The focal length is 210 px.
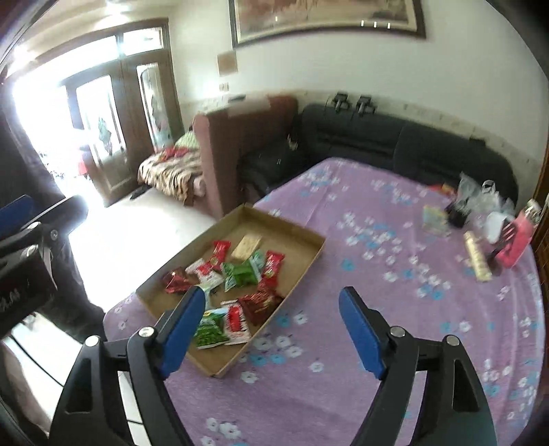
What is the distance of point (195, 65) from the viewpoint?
2.014 meters

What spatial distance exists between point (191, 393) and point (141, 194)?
2776mm

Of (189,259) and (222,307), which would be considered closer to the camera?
(222,307)

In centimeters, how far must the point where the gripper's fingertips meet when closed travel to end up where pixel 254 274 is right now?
21.6

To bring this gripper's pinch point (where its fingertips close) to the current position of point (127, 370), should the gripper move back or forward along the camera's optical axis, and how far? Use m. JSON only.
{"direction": "back", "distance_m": 0.072}

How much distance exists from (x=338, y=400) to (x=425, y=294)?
0.239 meters

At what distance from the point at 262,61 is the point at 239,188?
136.1 centimetres

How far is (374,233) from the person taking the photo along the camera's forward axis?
431mm

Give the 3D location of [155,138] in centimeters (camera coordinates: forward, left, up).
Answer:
(253.9, 170.2, 136.8)

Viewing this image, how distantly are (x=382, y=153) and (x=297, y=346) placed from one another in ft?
4.623

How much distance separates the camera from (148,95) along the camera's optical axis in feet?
6.976

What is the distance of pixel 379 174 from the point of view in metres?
0.637

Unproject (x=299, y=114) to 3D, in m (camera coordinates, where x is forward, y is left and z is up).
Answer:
(1.540, -0.230, 0.969)

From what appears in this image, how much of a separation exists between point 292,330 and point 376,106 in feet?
5.533

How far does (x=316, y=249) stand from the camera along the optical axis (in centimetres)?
40.0

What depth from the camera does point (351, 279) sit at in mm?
348

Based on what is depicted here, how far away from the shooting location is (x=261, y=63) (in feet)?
5.281

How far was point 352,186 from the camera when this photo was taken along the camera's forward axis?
0.589m

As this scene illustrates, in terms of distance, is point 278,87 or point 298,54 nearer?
point 298,54

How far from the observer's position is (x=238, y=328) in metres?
0.280

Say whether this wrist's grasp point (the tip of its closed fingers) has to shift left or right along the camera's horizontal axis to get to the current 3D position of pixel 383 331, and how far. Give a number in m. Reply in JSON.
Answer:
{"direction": "right", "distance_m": 0.044}

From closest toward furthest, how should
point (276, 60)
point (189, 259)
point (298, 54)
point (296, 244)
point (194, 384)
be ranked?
1. point (194, 384)
2. point (189, 259)
3. point (296, 244)
4. point (298, 54)
5. point (276, 60)

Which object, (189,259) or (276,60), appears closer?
(189,259)

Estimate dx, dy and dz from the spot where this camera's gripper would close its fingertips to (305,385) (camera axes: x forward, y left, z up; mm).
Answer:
(92, -43, -163)

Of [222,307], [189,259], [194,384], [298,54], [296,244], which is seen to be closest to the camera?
[194,384]

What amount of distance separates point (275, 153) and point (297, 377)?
143.1 centimetres

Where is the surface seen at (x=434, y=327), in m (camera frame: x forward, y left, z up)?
(0.245, -0.269, -0.158)
